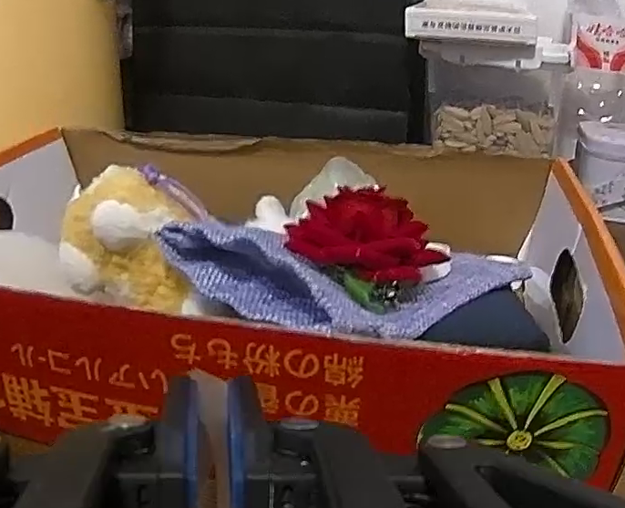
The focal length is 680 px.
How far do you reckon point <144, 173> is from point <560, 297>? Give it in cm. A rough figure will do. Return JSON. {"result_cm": 19}
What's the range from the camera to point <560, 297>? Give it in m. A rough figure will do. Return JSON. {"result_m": 0.30}
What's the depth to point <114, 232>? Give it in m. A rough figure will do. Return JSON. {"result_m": 0.25}
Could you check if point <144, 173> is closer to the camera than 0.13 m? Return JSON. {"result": false}
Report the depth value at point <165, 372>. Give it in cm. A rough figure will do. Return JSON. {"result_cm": 21}
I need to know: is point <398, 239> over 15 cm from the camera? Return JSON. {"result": true}
